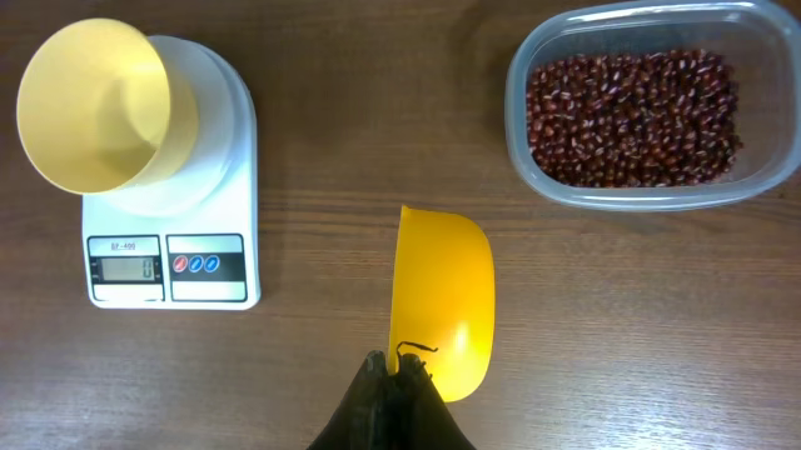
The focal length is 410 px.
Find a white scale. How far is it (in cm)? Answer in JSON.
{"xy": [170, 230], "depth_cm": 32.9}
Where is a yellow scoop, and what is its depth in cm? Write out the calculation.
Position in the image: (443, 288)
Edge pixels: (393, 301), (493, 308)
Size in the image = √((493 - 393)² + (308 - 301)²) = 100 px
True size ≈ 2.9 cm
Depth = focal length × true size / size in the image = 410 × 2.9 / 100 = 11.9 cm
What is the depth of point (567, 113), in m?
0.26
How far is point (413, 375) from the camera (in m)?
0.08
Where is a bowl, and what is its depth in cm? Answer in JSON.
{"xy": [746, 30], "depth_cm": 23.7}
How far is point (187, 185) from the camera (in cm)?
31.4
